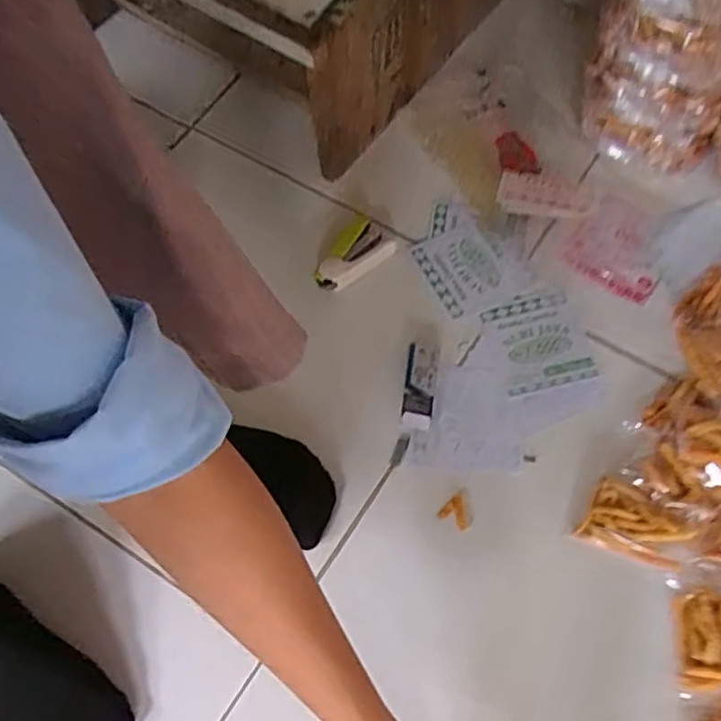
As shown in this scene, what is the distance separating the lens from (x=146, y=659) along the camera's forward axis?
51.0cm

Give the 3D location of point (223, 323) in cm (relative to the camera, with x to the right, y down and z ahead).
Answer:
(-6.8, -1.8, 33.6)

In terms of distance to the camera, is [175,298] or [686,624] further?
[686,624]

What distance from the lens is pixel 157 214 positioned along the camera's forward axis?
29.3cm

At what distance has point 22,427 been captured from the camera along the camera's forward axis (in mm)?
255

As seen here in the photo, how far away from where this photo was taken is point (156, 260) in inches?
12.07

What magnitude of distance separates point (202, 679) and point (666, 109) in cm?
64.7

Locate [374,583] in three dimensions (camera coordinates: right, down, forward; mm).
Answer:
(12, 187, 532)

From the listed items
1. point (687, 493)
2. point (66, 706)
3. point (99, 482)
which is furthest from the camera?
point (687, 493)

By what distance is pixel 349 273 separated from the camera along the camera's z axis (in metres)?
0.641

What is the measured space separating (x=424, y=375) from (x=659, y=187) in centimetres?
32.7

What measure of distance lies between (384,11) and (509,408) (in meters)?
0.372

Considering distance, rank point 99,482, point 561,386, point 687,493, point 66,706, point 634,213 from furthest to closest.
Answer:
point 634,213
point 561,386
point 687,493
point 66,706
point 99,482

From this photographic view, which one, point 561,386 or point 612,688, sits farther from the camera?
point 561,386

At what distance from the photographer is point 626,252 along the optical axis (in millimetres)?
659

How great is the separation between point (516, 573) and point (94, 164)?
0.427 m

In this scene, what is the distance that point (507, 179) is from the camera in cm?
67.9

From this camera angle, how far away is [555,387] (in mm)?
597

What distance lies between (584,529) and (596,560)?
0.027m

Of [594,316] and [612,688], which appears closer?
[612,688]

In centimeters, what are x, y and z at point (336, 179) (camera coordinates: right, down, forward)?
(-2.4, -18.4, 70.3)

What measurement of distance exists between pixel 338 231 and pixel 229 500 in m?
0.432

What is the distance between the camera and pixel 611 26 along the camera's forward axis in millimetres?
599
